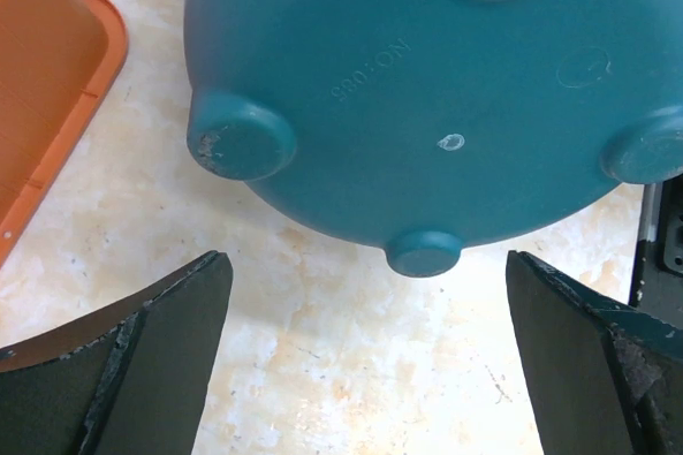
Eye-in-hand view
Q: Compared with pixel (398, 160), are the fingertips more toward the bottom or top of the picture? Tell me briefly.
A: The fingertips are nearer the bottom of the picture than pixel (398, 160).
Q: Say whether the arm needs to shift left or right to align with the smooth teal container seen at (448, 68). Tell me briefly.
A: Looks like right.
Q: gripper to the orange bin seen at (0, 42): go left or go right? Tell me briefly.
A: Left for the orange bin.
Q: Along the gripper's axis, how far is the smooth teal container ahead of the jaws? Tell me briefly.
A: 1.7 inches.
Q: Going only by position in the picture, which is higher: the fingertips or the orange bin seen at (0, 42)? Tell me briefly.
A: The orange bin seen at (0, 42) is higher in the picture.
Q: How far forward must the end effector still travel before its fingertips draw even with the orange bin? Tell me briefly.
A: About 6.8 inches, forward only.
